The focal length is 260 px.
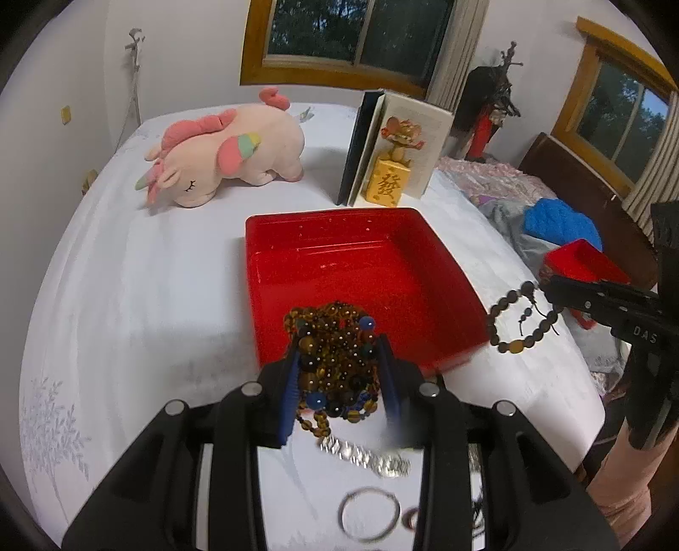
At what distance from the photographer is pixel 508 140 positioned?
2043 millimetres

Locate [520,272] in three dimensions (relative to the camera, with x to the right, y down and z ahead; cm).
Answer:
(36.7, -1.4, 44.4)

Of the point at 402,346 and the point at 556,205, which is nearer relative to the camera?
the point at 402,346

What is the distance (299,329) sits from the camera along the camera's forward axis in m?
0.113

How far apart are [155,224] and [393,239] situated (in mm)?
409

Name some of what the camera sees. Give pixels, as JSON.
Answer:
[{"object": "steel watch band", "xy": [364, 456]}]

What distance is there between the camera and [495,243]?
19.37 inches

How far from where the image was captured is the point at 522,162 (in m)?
1.983

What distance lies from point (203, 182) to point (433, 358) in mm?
427

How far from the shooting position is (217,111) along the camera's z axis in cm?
79.4

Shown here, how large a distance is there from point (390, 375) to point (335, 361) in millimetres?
28

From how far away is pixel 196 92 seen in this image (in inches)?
45.96

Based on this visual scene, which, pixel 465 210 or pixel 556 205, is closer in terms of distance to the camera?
pixel 465 210

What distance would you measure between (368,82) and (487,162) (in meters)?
1.371

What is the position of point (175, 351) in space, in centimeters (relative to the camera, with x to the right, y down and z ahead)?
(-18.7, 8.2, 24.5)

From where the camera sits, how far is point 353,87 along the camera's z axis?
1.561 m

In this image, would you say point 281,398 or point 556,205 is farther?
point 556,205

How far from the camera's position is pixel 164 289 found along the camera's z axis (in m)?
0.290
